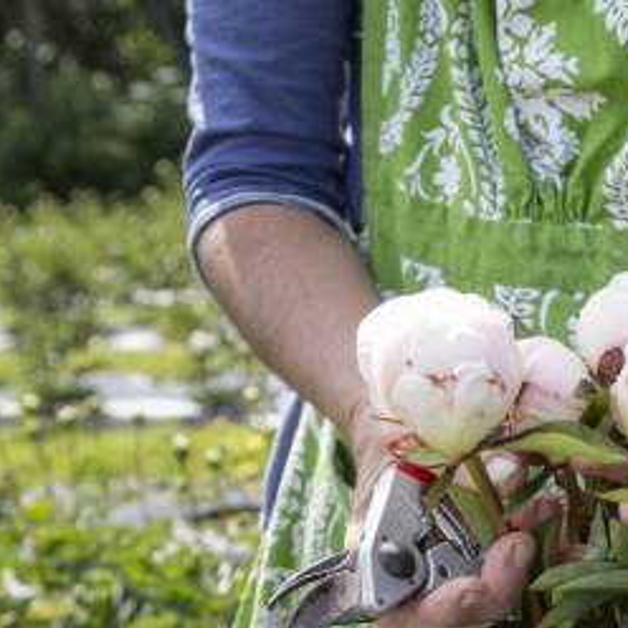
1. Wider than 100 mm? I mean the pink-tinged peony bud at <441, 370>. Reply YES or NO.
NO
2. How far away does the pink-tinged peony bud at <441, 370> sit from the point where this was shot, in mm? A rough figure will do. Digits only.
1126
